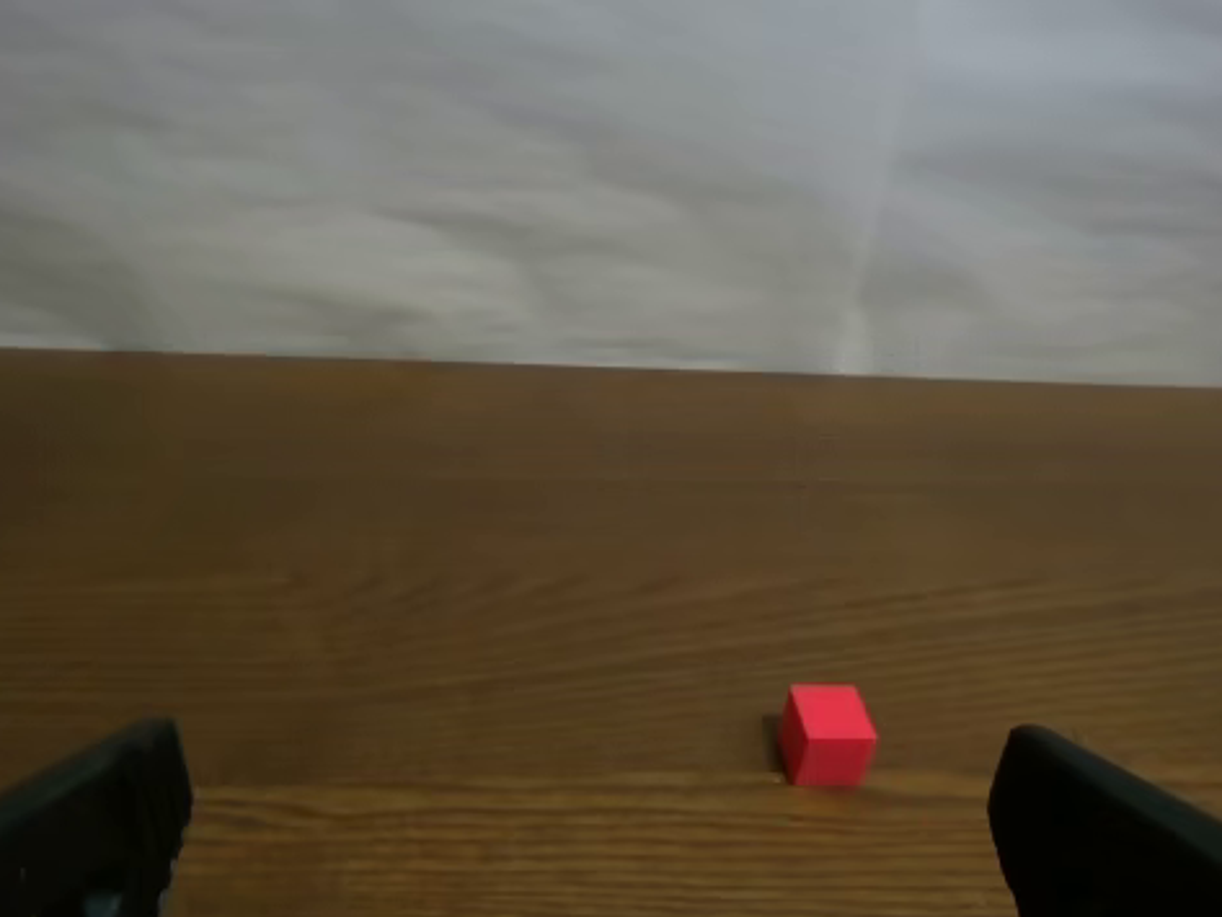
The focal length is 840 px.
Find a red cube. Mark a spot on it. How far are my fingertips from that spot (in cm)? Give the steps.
Where the fingertips would meet: at (580, 777), depth ≈ 9.6 cm
Red cube: at (828, 737), depth ≈ 30.5 cm
Ahead = object depth - fingertip depth = 30.5 - 9.6 = 20.9 cm
Right of the fingertips ≈ 9.1 cm
Down from the fingertips ≈ 6.3 cm
Total distance = sqrt(ahead^2 + right^2 + down^2) = sqrt(20.9^2 + 9.1^2 + 6.3^2) = 23.6 cm
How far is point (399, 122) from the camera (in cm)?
55.1
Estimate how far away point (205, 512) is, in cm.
44.3
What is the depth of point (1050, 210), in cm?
61.3
